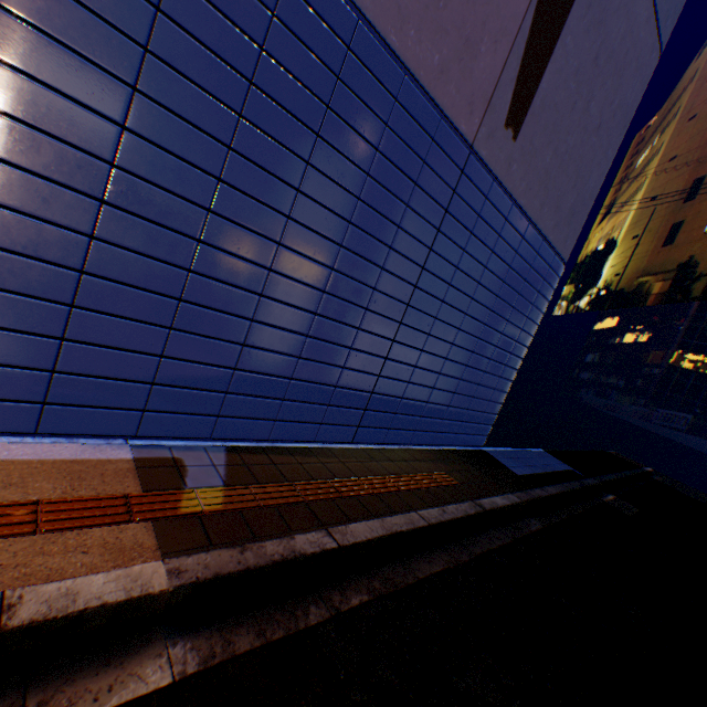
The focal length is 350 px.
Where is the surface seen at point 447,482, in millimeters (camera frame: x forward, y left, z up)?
(5387, -1439, -1961)

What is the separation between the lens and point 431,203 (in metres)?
4.70

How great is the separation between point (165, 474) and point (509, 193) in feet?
20.1

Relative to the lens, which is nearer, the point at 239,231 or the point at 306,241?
the point at 239,231

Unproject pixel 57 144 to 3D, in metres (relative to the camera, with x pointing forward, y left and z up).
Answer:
(2.40, 2.01, 1.42)

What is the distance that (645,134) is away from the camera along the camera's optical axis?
40.7m

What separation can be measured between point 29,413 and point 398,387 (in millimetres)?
4297

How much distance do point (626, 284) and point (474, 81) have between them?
3606 cm

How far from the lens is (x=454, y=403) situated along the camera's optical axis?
6.83m

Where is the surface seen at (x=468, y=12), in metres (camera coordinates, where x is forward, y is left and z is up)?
(4.08, -1.33, 3.94)

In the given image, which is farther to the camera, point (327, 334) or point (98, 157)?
point (327, 334)

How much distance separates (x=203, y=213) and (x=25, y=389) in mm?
1971

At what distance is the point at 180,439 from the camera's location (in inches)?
145

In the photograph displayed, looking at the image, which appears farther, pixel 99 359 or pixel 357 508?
pixel 357 508

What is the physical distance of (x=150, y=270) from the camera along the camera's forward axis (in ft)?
9.79

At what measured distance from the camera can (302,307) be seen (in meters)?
4.02

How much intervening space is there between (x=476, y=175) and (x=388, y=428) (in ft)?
13.2

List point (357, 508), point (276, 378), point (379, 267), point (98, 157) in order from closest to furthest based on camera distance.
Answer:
point (98, 157) < point (357, 508) < point (276, 378) < point (379, 267)

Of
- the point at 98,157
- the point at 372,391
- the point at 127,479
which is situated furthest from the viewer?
the point at 372,391

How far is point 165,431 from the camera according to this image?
353 centimetres

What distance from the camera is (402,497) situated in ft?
14.2

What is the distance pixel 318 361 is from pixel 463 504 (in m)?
2.78

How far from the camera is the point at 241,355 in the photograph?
375 cm
